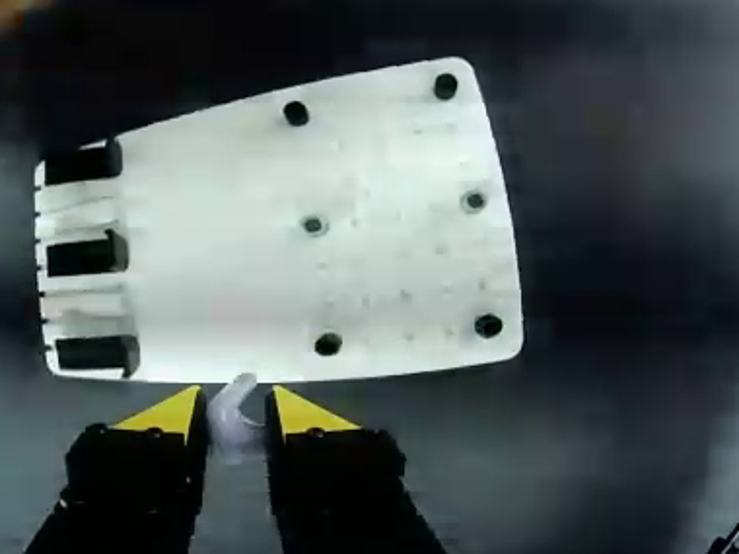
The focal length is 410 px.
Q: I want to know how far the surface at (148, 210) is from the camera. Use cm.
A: 21.0 centimeters
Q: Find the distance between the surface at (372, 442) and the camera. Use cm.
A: 9.1 centimeters
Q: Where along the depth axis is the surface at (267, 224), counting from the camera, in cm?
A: 20.7 centimeters
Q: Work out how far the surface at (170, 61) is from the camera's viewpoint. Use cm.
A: 21.5 centimeters
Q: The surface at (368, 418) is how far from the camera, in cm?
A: 21.3 centimeters
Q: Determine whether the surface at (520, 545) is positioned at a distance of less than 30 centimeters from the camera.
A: yes
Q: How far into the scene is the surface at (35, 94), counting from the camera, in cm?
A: 22.3 centimeters
